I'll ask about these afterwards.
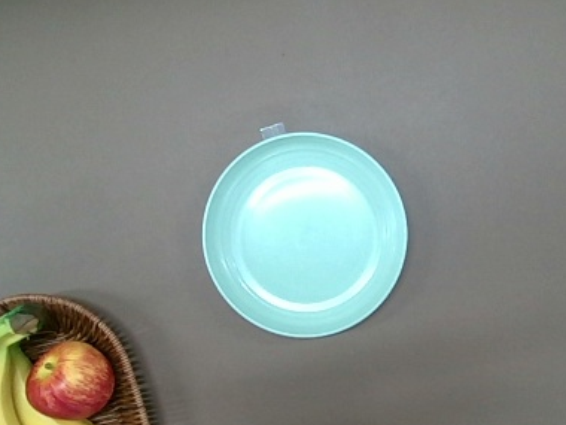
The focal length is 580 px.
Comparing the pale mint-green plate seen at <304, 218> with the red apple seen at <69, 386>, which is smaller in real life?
The red apple
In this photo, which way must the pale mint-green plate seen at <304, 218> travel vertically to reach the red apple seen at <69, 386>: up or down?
Down
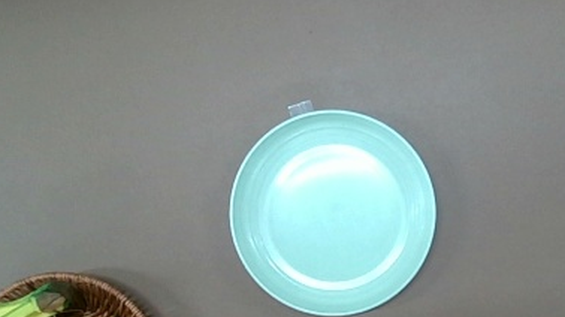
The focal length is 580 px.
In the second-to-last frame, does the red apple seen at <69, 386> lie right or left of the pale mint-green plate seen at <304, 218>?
Left
